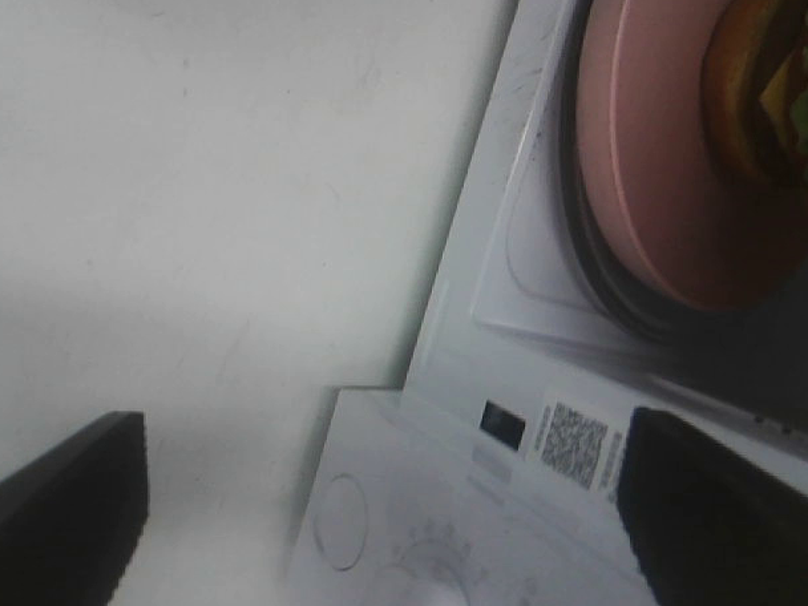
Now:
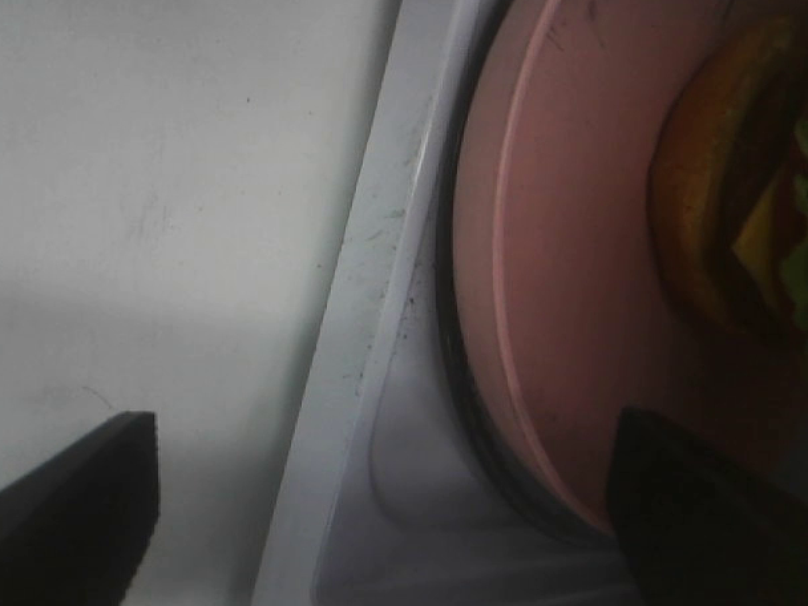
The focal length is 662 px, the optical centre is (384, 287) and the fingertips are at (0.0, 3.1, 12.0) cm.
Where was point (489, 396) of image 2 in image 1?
[596, 188]
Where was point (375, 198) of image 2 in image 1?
[517, 65]
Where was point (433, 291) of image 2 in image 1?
[554, 128]
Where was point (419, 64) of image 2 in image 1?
out of view
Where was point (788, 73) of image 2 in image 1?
out of view
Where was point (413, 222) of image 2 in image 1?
[547, 77]
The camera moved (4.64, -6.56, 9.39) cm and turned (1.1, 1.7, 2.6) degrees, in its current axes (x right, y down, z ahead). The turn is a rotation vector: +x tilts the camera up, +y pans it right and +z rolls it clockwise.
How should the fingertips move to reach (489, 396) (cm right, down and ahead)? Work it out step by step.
Match in image 1: (596, 188)
Lens distortion: small
Corrected for the turn = (596, 188) rotated by (-1.1, -1.7, -2.6) degrees = (570, 193)
Parallax in y = 193 − 396 = -203 px
Pixels from centre = 193 − 287 = -94 px
Depth = (focal length × move down − pixels from centre × move ahead) / parallax = (662 × (-6.56) − (-94) × 9.39) / (-203) = (-4342.72 − (-882.66)) / (-203) = -3460.06 / (-203) = 17.0 cm
Right of the camera = (x − centre x) × depth / focal length = (489 − 384) × 17.0 / 662 = 2.7 cm
Down from the camera = (y − centre y) × depth / focal length = (396 − 287) × 17.0 / 662 = 2.8 cm
Offset = (right, down, depth) − fingertips = (2.7, 2.8, 17.0) − (0.0, 3.1, 12.0) = (2.7, -0.3, 5.0) cm
Is that point where the fingertips would close? no
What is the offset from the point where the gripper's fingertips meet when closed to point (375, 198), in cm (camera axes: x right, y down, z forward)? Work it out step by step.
Match in image 1: (517, 65)
Lens distortion: small
Corrected for the turn = (517, 65) rotated by (-1.1, -1.7, -2.6) degrees = (486, 75)
Parallax in y = 75 − 198 = -123 px
Pixels from centre = 75 − 287 = -212 px
Depth = (focal length × move down − pixels from centre × move ahead) / parallax = (662 × (-6.56) − (-212) × 9.39) / (-123) = (-4342.72 − (-1990.68)) / (-123) = -2352.04 / (-123) = 19.1 cm
Right of the camera = (x − centre x) × depth / focal length = (375 − 384) × 19.1 / 662 = -0.3 cm
Down from the camera = (y − centre y) × depth / focal length = (198 − 287) × 19.1 / 662 = -2.6 cm
Offset = (right, down, depth) − fingertips = (-0.3, -2.6, 19.1) − (0.0, 3.1, 12.0) = (-0.3, -5.7, 7.1) cm
Is that point where the fingertips would close? no
